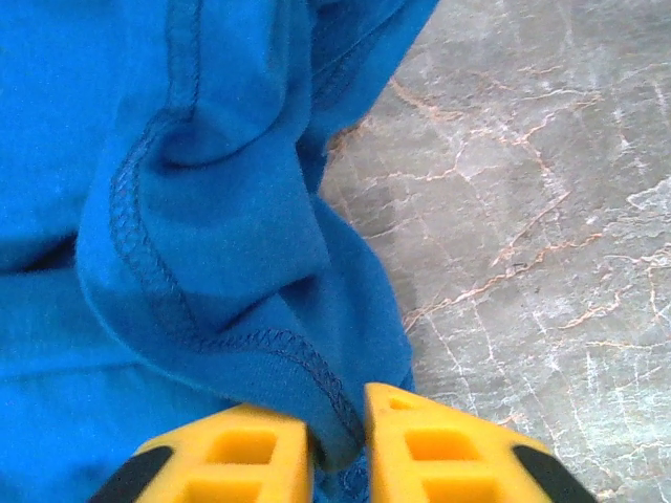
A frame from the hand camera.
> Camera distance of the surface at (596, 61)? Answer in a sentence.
The surface at (596, 61) lies at roughly 136 mm from the camera.
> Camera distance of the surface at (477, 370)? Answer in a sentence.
The surface at (477, 370) lies at roughly 145 mm from the camera.
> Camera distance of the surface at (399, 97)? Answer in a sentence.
The surface at (399, 97) lies at roughly 139 mm from the camera.
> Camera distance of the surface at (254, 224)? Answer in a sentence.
The surface at (254, 224) lies at roughly 98 mm from the camera.
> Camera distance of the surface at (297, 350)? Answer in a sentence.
The surface at (297, 350) lies at roughly 83 mm from the camera.
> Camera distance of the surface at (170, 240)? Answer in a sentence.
The surface at (170, 240) lies at roughly 89 mm from the camera.
